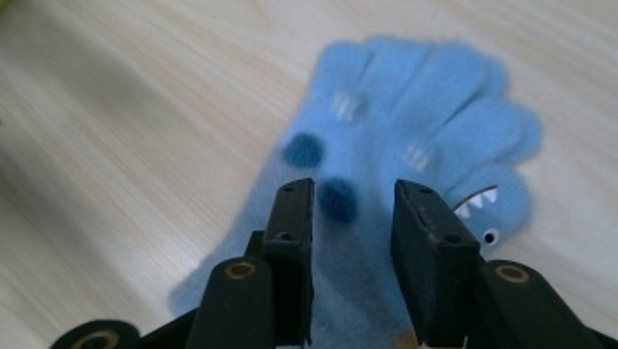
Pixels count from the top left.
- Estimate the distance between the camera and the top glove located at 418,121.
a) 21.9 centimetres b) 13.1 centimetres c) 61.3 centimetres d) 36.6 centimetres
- b)
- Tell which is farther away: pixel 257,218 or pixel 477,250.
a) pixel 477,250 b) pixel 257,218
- b)
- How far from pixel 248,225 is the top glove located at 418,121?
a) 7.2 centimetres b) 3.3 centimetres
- a)
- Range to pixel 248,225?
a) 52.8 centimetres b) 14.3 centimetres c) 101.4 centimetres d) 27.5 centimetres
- b)
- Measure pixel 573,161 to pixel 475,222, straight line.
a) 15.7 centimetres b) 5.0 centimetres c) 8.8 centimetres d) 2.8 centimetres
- b)
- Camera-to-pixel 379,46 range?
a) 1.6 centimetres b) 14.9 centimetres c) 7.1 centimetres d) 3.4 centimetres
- b)
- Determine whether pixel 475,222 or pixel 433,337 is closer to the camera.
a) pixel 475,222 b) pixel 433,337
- b)
